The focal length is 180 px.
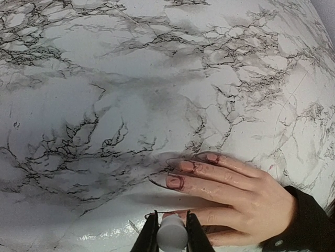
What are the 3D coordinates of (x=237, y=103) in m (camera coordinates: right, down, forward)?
(0.077, -0.030, 0.194)

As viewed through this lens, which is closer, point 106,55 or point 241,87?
point 106,55

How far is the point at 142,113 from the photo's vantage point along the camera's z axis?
159mm

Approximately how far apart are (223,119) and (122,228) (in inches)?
5.88

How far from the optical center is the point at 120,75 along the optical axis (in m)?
0.16

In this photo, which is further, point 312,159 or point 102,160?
point 312,159

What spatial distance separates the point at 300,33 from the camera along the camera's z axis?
0.29 meters

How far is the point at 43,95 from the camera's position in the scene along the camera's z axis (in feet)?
0.43

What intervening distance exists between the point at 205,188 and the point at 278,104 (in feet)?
0.57

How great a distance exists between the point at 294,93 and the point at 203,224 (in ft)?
0.82

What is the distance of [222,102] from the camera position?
7.41 inches

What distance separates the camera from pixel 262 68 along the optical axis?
219mm

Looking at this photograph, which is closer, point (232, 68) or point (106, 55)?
point (106, 55)

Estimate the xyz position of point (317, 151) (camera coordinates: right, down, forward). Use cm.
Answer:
(27.3, 4.1, 24.8)

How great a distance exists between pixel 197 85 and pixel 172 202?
11.9 cm

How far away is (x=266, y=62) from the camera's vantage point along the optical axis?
0.736ft

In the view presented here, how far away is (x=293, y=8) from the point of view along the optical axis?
312 mm

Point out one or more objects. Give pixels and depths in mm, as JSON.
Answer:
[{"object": "grey stick", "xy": [172, 237], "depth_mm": 67}, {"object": "nails", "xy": [175, 182], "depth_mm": 130}]
